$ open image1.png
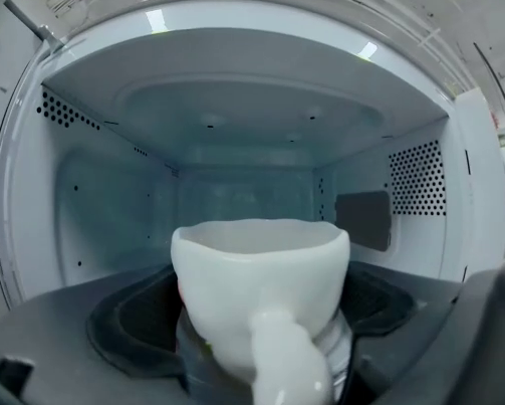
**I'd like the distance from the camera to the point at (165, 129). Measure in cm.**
12.7 cm

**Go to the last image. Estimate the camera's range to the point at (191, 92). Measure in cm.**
7.6 cm

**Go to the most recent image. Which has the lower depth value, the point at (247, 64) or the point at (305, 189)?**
The point at (247, 64)

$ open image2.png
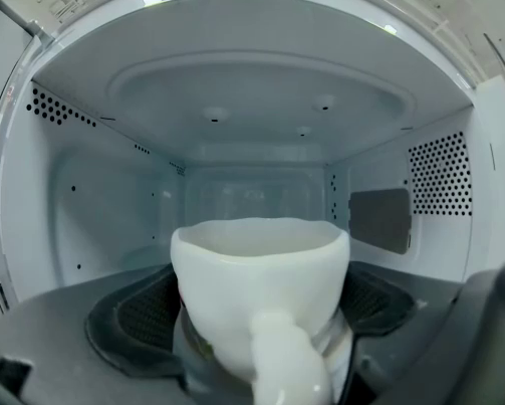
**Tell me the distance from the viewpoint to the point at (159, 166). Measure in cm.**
20.7 cm

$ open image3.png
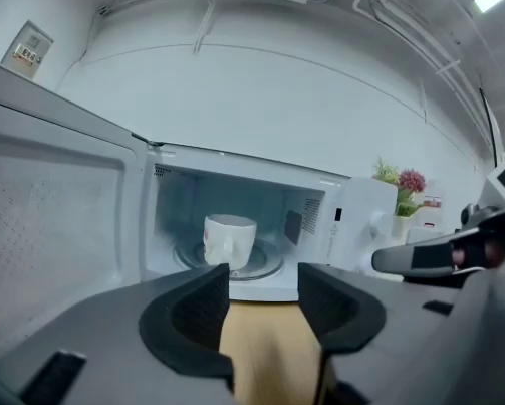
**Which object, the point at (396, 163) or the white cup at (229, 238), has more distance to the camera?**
The point at (396, 163)

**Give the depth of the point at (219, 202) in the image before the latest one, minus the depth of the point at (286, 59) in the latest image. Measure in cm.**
-68.7 cm

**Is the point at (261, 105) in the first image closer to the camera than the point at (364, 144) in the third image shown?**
Yes

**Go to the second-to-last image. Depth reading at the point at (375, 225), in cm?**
15.7 cm

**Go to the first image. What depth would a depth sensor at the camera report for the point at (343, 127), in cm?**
11.6 cm

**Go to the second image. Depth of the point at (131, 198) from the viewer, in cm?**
15.9 cm

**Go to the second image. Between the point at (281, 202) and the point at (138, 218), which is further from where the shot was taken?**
The point at (281, 202)

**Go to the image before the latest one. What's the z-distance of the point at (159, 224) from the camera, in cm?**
22.5 cm

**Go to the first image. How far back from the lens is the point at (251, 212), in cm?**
29.7 cm

